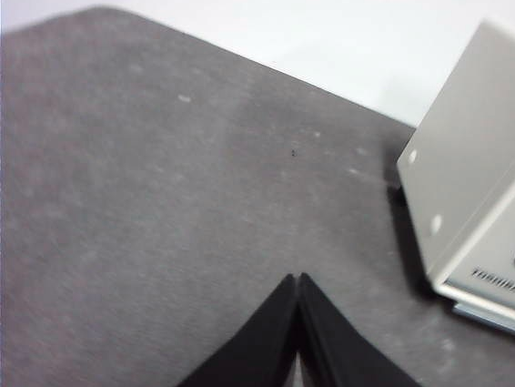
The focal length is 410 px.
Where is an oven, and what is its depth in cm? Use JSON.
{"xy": [496, 175], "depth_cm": 29.1}
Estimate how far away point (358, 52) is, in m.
0.678
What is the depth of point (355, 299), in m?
0.318
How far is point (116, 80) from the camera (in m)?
0.451
